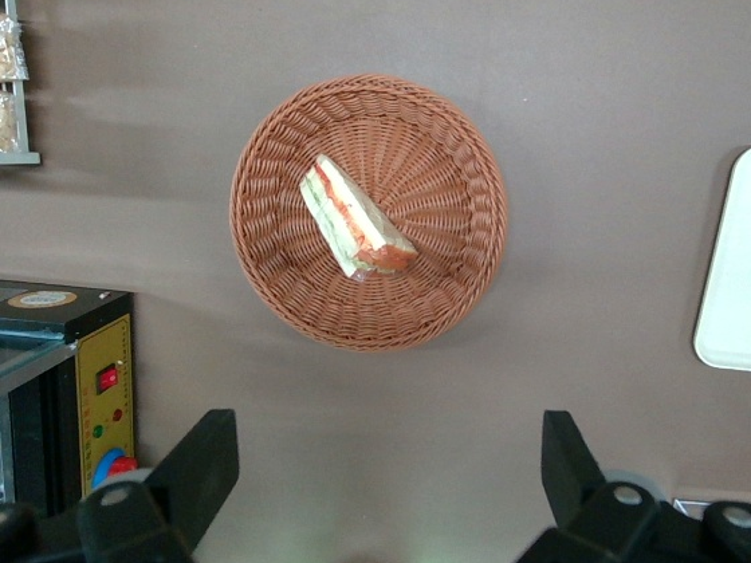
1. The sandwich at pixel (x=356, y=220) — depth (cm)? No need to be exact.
50 cm.
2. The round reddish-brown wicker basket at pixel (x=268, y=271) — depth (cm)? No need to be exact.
58 cm.
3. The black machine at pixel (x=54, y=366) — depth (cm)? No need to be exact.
50 cm.
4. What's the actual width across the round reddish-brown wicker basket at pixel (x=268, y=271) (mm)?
292 mm.
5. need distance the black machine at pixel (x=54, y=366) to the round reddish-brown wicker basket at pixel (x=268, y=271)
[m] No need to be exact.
0.22 m.
